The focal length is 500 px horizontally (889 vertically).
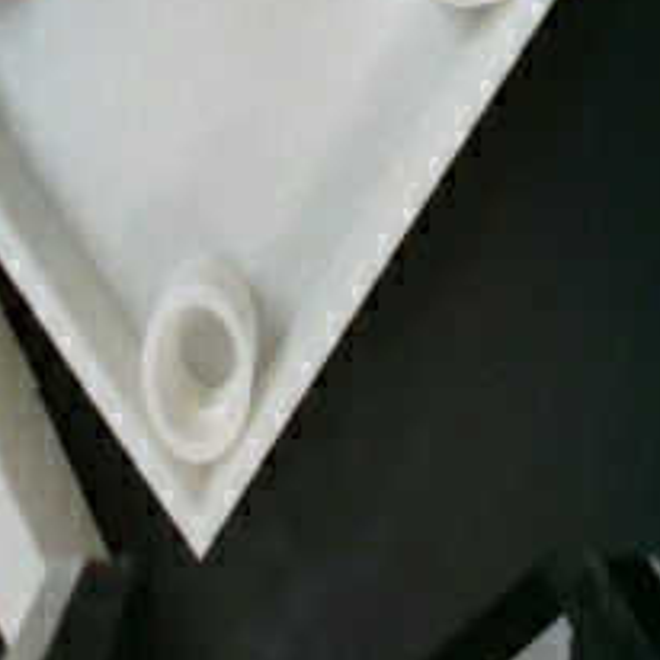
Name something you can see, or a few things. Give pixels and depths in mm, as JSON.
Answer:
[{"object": "round socket", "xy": [200, 338], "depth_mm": 179}]

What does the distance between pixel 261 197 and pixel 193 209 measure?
23 millimetres

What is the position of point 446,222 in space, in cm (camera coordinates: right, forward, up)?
(4.2, 18.1, 2.2)

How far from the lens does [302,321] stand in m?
0.17

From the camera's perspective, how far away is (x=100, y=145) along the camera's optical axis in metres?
0.17

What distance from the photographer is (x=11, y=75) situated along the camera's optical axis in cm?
16.2

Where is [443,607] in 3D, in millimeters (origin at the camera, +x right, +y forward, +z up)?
(46, 206, -64)

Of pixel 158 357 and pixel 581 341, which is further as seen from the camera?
pixel 581 341

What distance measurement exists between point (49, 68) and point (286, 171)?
0.252ft

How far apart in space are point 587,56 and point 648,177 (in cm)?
3.6

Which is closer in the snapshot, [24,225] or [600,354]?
[24,225]

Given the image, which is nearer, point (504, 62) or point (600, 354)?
point (504, 62)

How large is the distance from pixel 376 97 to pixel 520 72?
51mm

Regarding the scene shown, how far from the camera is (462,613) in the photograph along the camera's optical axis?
20.8 centimetres

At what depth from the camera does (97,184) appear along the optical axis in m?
0.17

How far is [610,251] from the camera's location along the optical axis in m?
0.19

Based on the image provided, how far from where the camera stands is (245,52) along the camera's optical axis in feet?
0.54

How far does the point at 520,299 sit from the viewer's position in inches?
7.40
